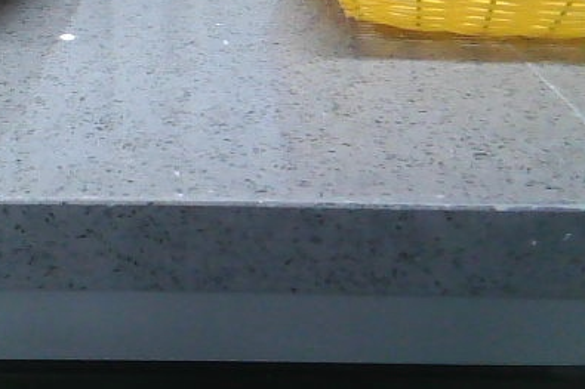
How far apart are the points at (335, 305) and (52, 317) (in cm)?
11.4
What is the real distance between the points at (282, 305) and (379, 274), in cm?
4.9
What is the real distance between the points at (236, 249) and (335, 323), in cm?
6.8
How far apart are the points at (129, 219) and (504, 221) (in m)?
0.129
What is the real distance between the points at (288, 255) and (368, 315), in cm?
6.1
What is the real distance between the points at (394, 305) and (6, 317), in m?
0.157
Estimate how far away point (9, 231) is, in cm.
25.7
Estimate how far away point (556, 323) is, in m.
0.294
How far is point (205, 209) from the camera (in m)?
0.252
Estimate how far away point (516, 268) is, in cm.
25.8
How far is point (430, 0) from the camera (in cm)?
35.9
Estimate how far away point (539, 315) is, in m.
0.293
